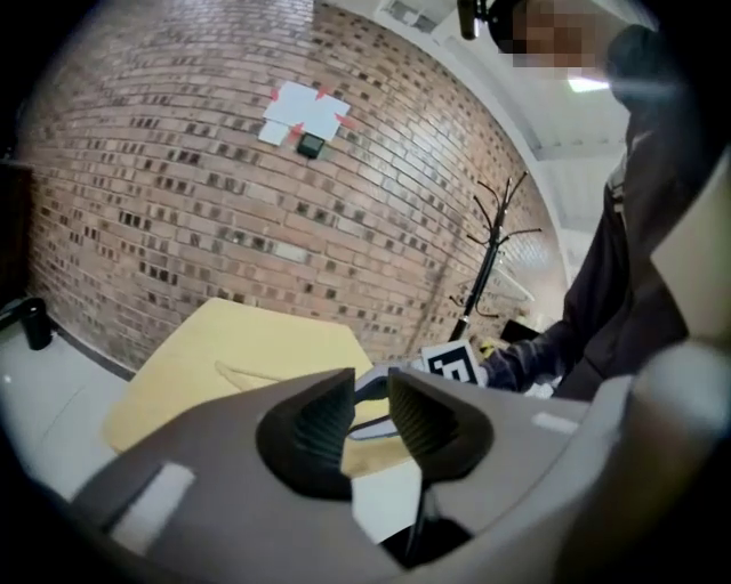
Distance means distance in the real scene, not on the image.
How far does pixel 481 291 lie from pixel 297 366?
2.581 feet

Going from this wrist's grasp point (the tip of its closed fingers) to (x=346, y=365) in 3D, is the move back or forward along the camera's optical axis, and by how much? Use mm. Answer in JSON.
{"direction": "forward", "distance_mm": 398}

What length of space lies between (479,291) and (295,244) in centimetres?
81.0

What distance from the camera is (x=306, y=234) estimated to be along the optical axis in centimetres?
62.0

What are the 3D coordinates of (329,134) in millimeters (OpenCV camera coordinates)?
(-155, -598, 531)

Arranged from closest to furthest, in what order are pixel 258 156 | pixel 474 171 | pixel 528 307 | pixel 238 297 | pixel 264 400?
1. pixel 264 400
2. pixel 258 156
3. pixel 238 297
4. pixel 474 171
5. pixel 528 307

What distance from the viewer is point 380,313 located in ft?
2.800

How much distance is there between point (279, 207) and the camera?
0.553m

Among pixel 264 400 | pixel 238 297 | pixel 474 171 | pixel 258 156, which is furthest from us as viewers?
pixel 474 171

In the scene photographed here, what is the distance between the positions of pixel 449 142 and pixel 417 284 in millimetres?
818

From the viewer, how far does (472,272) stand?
3.436 ft

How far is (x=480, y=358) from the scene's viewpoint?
1.132m

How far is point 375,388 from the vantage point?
238mm

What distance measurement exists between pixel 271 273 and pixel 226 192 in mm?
347

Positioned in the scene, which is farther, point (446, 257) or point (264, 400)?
point (446, 257)

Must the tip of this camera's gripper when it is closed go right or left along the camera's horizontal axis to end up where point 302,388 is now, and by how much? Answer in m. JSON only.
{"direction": "left", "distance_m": 0.038}

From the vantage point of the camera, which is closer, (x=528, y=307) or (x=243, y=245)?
(x=243, y=245)

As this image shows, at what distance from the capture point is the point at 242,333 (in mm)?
442

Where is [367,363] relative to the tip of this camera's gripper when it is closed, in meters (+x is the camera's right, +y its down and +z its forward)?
(-0.015, 0.209, 0.444)

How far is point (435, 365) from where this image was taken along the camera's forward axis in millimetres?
185

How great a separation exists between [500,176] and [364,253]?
118.9 centimetres

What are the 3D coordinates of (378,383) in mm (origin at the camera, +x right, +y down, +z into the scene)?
(14, 147, 237)

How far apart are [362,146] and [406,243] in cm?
47.0

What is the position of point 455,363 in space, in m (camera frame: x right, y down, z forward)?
(0.097, 0.087, 0.172)

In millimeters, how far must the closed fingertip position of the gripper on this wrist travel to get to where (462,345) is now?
125

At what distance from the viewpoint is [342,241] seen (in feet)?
2.228

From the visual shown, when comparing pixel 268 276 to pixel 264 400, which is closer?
pixel 264 400
